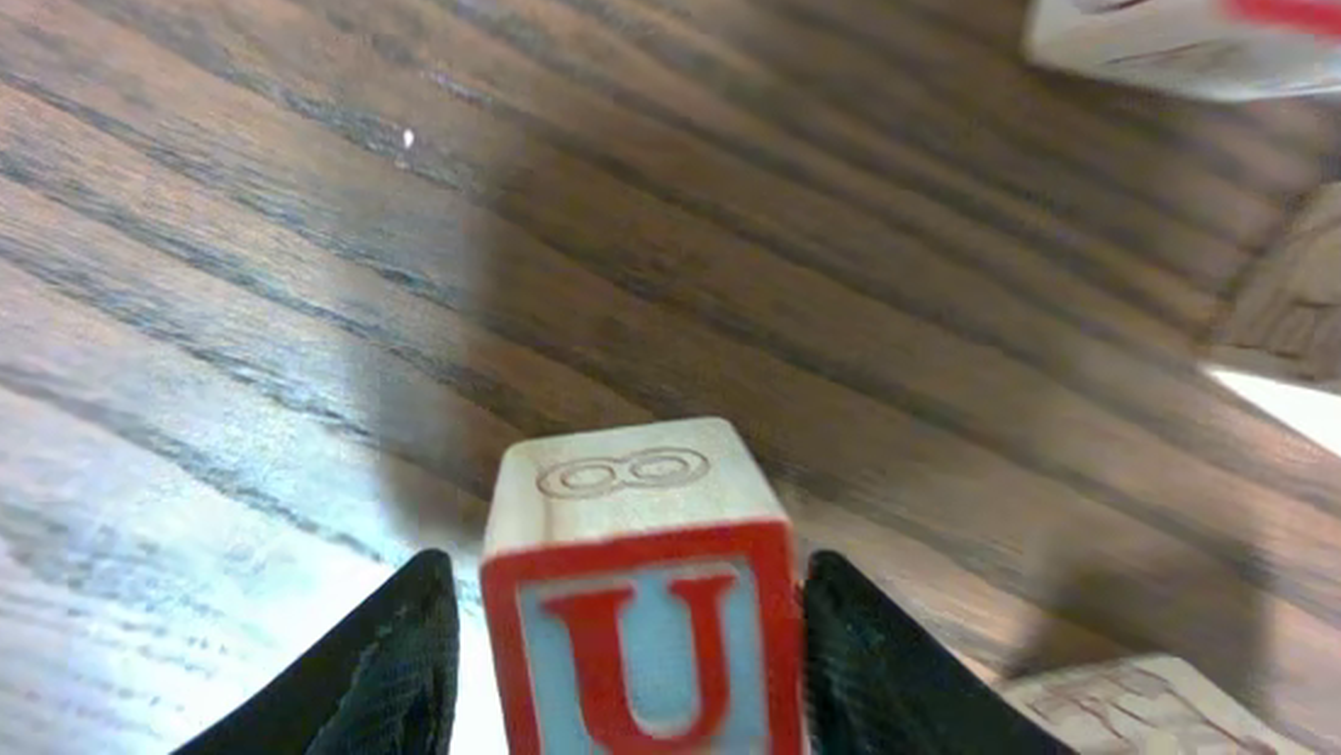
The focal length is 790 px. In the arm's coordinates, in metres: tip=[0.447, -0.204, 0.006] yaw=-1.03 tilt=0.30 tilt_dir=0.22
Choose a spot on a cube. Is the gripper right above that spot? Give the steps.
Cube: pixel (643, 617)
Where the gripper would land: (611, 597)
Gap right in the image ≈ 0.001 m
Gap up in the image ≈ 0.009 m, ignoring height (the point only appears below the landing spot because of the viewpoint)
Image right, in the arm's axes = (cos(yaw), sin(yaw)) = (cos(-1.03), sin(-1.03)) = (0.515, -0.857)
Image up, in the arm's axes = (-sin(yaw), cos(yaw)) = (0.857, 0.515)
Move = gap right × image right + gap up × image up = 0.001 × (0.515, -0.857) + 0.009 × (0.857, 0.515) = (0.008, 0.004) m
Target = tip + move = (0.447, -0.204) + (0.008, 0.004) = (0.455, -0.200) m
Length of the move = √(0.008² + 0.004²) = 0.009 m
Lined up (within 0.02 m)? 0.009 < 0.02, so yes
